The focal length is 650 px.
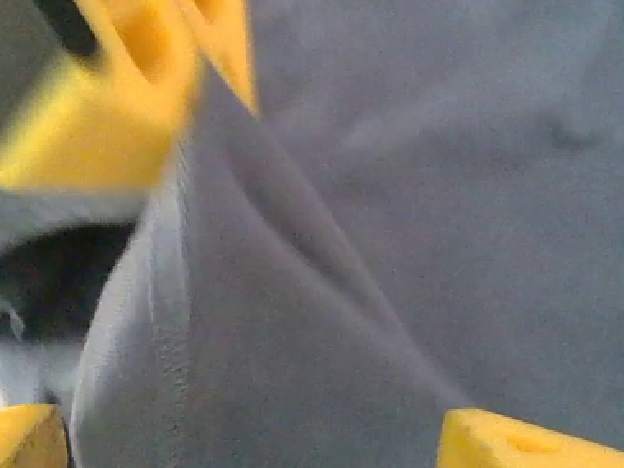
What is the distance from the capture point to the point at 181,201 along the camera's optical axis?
0.097m

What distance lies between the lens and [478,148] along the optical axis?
0.917 feet

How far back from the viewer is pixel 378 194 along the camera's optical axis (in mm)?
262

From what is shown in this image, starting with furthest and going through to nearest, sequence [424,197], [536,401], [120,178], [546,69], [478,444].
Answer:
[546,69]
[424,197]
[536,401]
[120,178]
[478,444]

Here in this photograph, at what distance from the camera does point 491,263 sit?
0.257 metres

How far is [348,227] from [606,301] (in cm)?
10.0

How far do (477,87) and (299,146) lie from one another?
0.291ft

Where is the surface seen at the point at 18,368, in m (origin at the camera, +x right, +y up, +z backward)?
(-0.097, -0.045, -0.207)

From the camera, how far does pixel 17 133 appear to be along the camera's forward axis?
9.1cm

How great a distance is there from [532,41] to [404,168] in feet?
0.341

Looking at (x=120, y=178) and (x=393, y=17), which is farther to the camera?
(x=393, y=17)

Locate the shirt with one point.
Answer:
(263, 355)

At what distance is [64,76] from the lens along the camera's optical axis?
3.18 inches

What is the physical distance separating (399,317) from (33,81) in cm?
17.9

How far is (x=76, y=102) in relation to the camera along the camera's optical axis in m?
0.083

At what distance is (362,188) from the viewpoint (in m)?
0.262

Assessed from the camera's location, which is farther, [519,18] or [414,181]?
[519,18]

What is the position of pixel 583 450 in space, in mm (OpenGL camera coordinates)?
(32, -26, -82)
